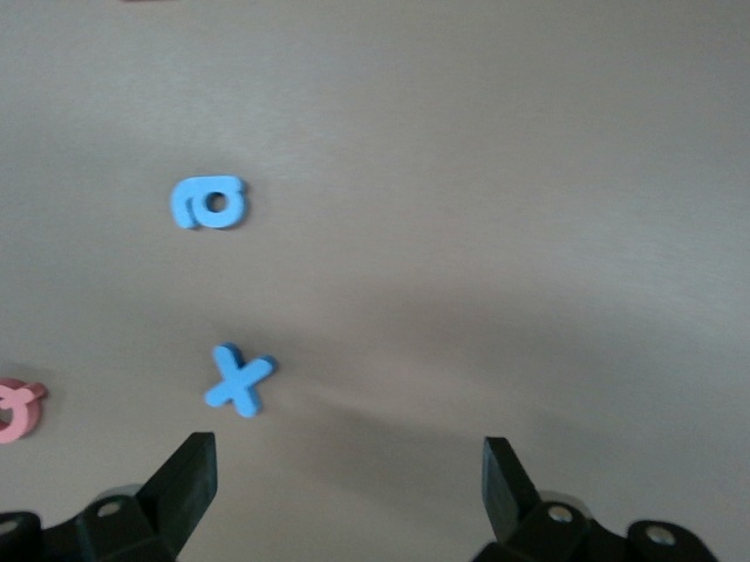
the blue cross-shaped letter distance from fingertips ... 8cm
